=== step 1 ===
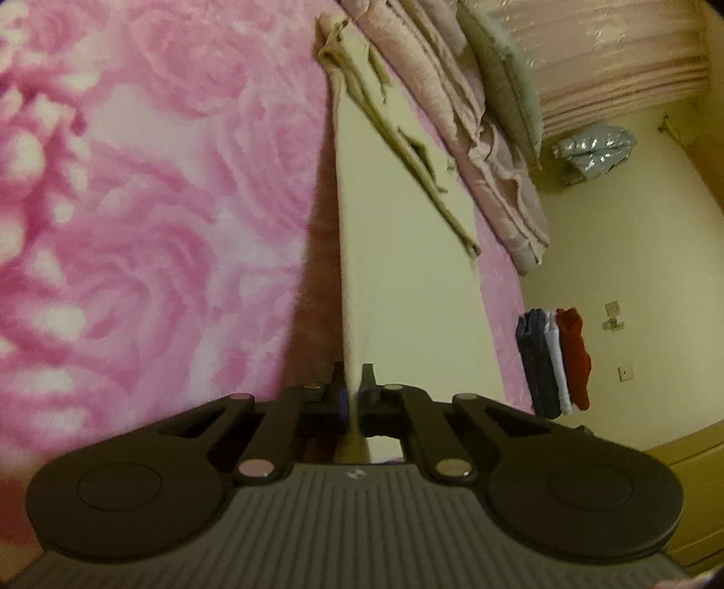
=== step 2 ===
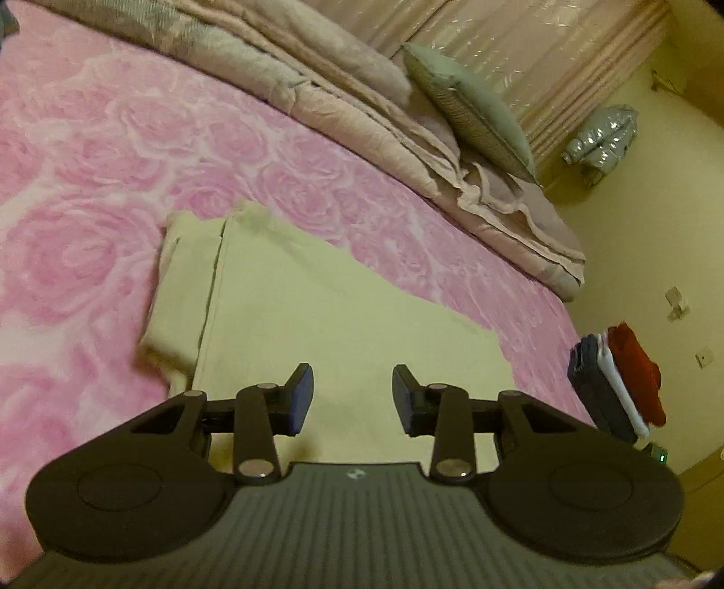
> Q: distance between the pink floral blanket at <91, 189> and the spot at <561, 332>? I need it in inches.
~40.3 in
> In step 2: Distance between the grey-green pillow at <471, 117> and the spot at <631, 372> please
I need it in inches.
27.0 in
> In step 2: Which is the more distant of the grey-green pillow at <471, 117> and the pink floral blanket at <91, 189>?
The grey-green pillow is the farther one.
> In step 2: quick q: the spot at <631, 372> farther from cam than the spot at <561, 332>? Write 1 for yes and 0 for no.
0
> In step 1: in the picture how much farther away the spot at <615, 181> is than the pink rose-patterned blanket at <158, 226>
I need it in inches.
Depth difference is 60.2 in.
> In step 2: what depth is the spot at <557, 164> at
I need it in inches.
Approximately 66.9 in.
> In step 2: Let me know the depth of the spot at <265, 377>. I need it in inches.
Looks like 7.8 in.
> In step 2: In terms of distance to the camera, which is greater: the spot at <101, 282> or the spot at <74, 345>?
The spot at <101, 282> is further away.
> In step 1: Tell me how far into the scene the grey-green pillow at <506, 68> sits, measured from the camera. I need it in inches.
It's 22.1 in away.
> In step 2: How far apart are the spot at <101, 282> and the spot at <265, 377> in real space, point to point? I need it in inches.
Best guess: 5.2 in.
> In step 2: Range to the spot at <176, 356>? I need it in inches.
6.5 in, roughly.
